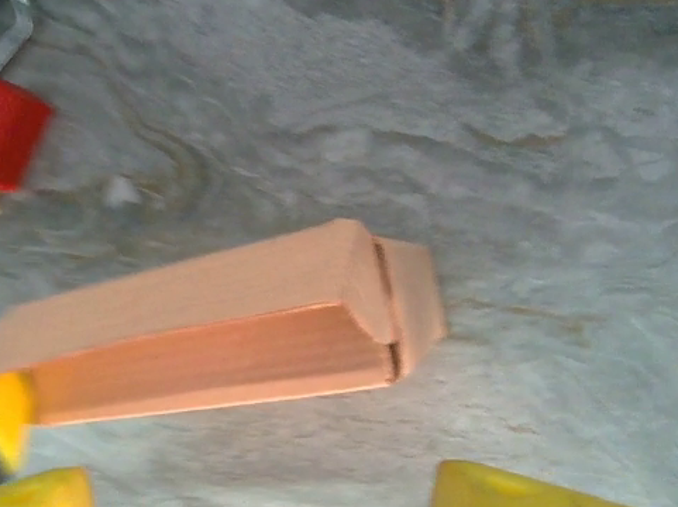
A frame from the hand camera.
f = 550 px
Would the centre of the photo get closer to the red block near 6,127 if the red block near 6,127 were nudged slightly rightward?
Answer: Yes.
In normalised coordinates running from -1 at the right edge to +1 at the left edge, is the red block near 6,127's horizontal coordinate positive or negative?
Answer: Positive.
